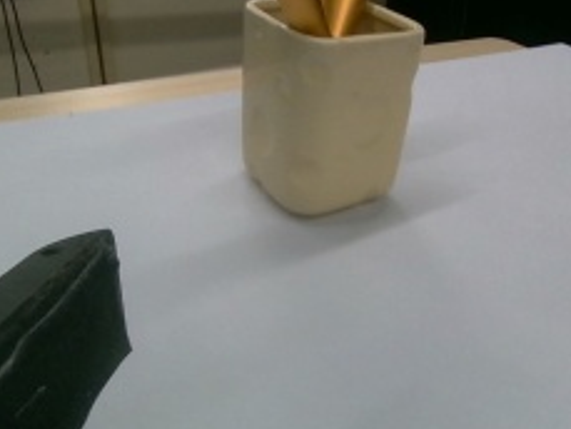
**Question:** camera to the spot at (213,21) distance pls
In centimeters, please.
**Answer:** 160.5 centimeters

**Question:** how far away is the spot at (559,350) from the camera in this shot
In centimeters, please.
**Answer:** 24.7 centimeters

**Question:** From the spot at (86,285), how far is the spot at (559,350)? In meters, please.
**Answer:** 0.236 meters

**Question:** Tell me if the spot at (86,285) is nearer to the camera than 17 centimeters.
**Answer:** yes

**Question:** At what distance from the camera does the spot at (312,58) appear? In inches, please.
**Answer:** 10.3 inches

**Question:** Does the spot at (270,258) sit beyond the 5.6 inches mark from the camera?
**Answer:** yes

